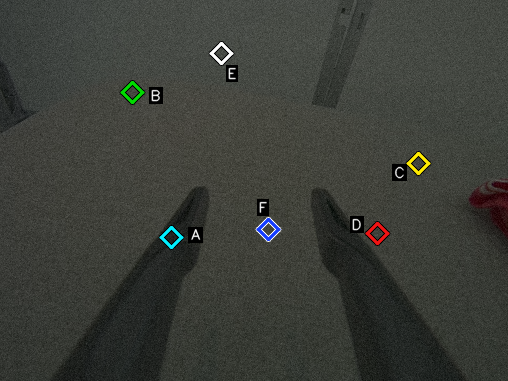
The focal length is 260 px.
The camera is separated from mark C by 319 mm.
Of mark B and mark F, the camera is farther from mark B.
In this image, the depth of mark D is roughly 227 mm.
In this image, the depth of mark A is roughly 81 mm.
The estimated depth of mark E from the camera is 679 mm.
